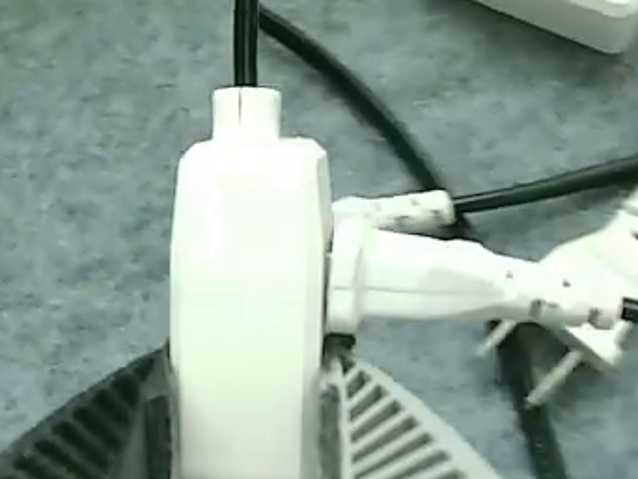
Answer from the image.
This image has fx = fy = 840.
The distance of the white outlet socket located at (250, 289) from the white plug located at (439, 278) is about 0.027 m.
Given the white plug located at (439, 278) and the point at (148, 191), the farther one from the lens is the point at (148, 191).
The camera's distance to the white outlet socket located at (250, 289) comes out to 0.118 m.
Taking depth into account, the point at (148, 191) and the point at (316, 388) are 0.096 m apart.
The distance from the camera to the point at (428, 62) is 0.194 m.
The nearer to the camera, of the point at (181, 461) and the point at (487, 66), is the point at (181, 461).
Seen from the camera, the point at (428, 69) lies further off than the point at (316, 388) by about 0.074 m.
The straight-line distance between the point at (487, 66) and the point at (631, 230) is 0.048 m.
